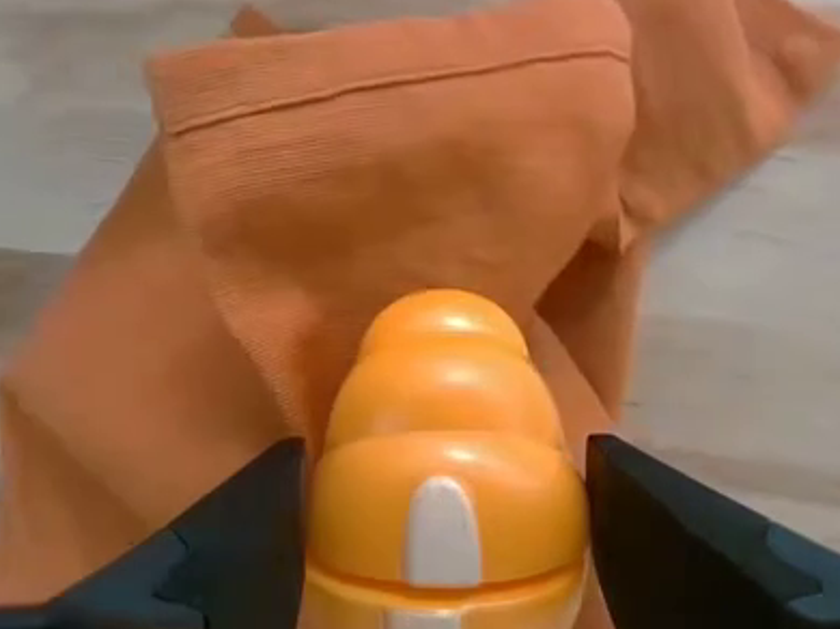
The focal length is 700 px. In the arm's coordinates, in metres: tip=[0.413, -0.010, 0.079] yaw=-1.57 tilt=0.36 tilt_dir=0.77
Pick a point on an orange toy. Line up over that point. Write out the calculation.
Orange toy: at (449, 533)
Where the gripper would land: (457, 465)
Error right in the picture ~ 0.002 m
Error up in the picture ~ -0.003 m
Picture right, in the arm's axes = (cos(yaw), sin(yaw)) = (cos(-1.57), sin(-1.57)) = (0.001, -1.000)
Picture up, in the arm's axes = (-sin(yaw), cos(yaw)) = (1.000, 0.001)
Move = error right * picture right + error up * picture up = 0.002 * (0.001, -1.000) + (-0.003) * (1.000, 0.001) = (-0.003, -0.002) m
New position = tip + move = (0.413, -0.010) + (-0.003, -0.002) = (0.410, -0.012) m
Distance to move = sqrt((-0.003)**2 + (-0.002)**2) = 0.004 m
Lined up to begin with (within 0.02 m)? 0.004 < 0.02, so yes
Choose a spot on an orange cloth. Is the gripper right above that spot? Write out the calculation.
Orange cloth: at (468, 151)
Where the gripper would land: (457, 465)
Error right in the picture ~ -0.003 m
Error up in the picture ~ 0.052 m
Picture right, in the arm's axes = (cos(yaw), sin(yaw)) = (cos(-1.57), sin(-1.57)) = (0.001, -1.000)
Picture up, in the arm's axes = (-sin(yaw), cos(yaw)) = (1.000, 0.001)
Move = error right * picture right + error up * picture up = -0.003 * (0.001, -1.000) + 0.052 * (1.000, 0.001) = (0.052, 0.003) m
New position = tip + move = (0.413, -0.010) + (0.052, 0.003) = (0.465, -0.007) m
Distance to move = sqrt(0.052**2 + 0.003**2) = 0.052 m
Lined up (within 0.02 m)? 0.052 >= 0.02, so no
